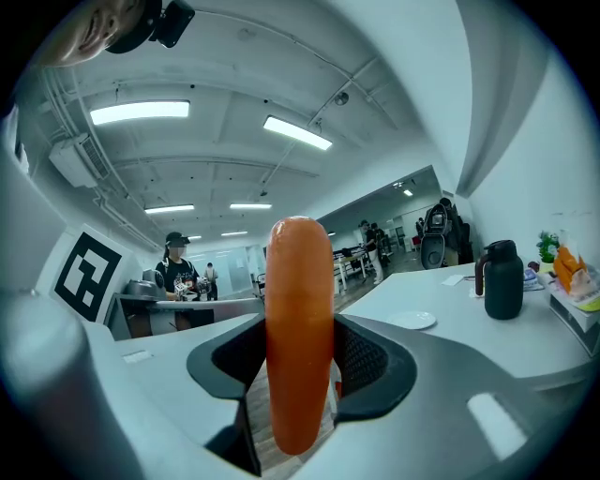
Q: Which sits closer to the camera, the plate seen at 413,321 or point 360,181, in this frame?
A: plate seen at 413,321
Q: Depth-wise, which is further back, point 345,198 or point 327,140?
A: point 345,198
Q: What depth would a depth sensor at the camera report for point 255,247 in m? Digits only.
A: 5.57
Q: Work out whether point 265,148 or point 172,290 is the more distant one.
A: point 265,148
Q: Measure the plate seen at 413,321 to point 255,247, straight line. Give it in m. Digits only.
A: 5.64
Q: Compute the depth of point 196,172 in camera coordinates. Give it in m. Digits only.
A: 2.70
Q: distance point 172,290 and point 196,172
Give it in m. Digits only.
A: 3.00
